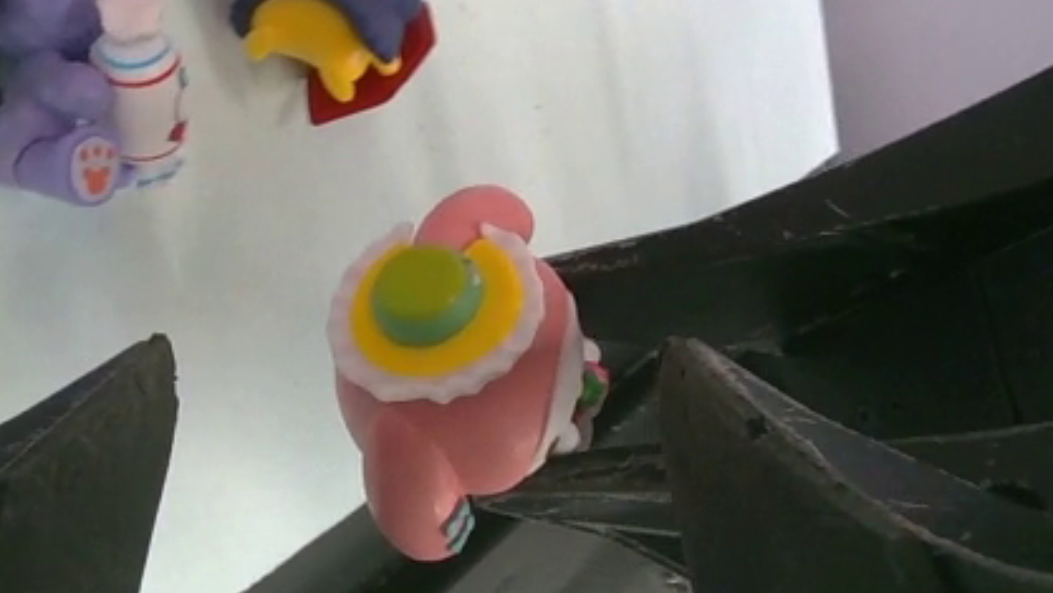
For the small pink toy seen at <473, 379>, the width is 3.9 centimetres.
